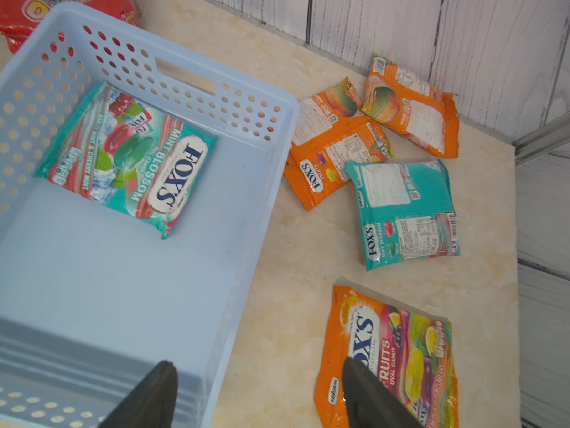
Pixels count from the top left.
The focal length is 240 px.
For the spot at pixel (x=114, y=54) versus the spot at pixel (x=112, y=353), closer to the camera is the spot at pixel (x=112, y=353).
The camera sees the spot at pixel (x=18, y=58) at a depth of 8 in.
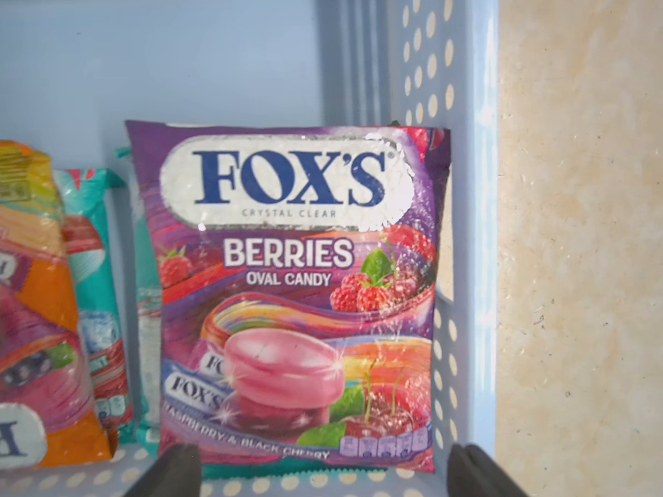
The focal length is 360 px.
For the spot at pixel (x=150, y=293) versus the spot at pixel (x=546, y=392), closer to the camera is the spot at pixel (x=150, y=293).
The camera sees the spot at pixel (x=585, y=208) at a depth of 9 in.
